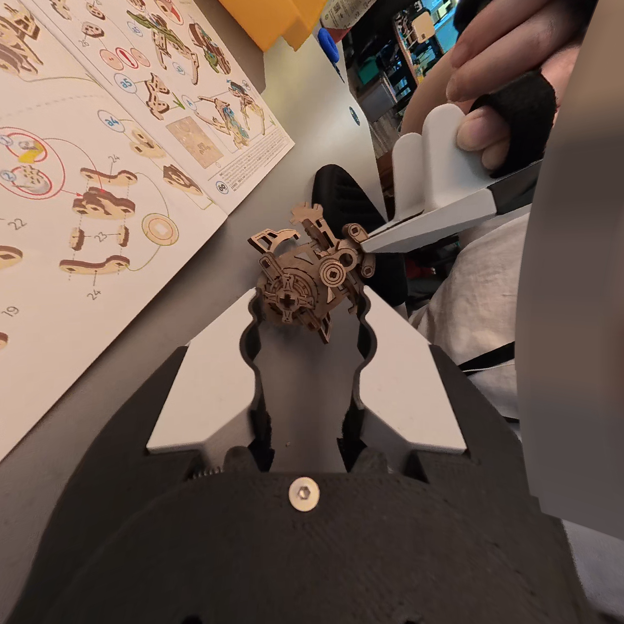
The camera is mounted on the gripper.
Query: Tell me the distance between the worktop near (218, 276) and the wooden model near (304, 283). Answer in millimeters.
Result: 49 millimeters or so.
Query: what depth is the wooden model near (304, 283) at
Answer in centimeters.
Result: Maybe 14.2 centimeters.
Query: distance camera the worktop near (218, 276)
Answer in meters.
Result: Around 0.148 meters.
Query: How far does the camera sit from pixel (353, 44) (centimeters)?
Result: Roughly 165.5 centimeters.
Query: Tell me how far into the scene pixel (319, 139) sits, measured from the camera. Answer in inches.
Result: That's 12.7 inches.
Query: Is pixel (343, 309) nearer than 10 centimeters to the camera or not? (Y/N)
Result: N
